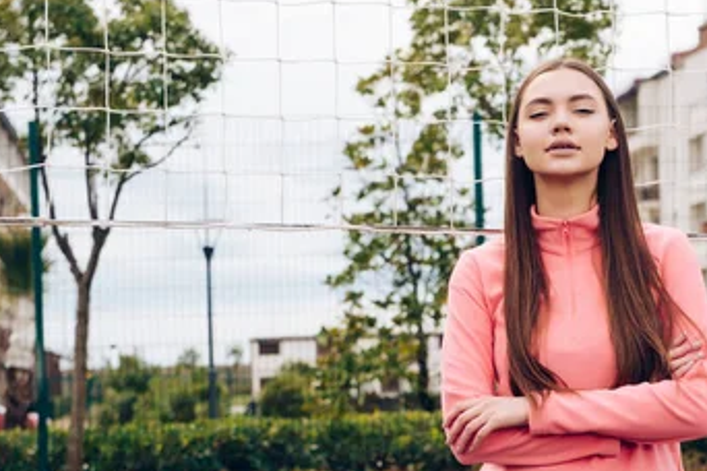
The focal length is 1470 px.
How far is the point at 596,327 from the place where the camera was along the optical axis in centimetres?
240

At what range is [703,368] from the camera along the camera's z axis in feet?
7.87

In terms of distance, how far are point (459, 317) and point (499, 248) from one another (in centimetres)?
14

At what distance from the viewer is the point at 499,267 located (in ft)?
8.18

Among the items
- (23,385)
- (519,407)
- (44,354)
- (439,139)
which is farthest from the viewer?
(23,385)

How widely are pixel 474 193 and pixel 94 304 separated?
8.68 feet

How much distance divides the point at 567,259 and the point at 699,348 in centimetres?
26

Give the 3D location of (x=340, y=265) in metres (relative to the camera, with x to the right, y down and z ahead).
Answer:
(-0.10, 0.21, 10.48)

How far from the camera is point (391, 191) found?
10.6 meters

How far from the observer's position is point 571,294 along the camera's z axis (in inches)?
95.0

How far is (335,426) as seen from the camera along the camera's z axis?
10121mm

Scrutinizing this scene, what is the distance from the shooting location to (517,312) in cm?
238

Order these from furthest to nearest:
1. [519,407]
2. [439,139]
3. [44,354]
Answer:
[439,139] → [44,354] → [519,407]

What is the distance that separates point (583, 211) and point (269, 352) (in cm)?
843

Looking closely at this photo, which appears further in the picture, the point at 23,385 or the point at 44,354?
the point at 23,385

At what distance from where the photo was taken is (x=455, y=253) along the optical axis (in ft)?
37.1

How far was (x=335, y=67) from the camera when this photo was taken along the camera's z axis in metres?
6.72

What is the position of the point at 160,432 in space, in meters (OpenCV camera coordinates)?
(-1.33, 1.36, 10.07)

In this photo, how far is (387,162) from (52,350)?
2.76 meters

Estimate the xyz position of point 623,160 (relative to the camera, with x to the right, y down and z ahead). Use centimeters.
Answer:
(46, -13, 251)

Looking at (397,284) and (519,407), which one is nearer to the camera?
(519,407)

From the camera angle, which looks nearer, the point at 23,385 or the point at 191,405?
the point at 191,405

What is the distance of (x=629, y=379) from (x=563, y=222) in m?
0.29
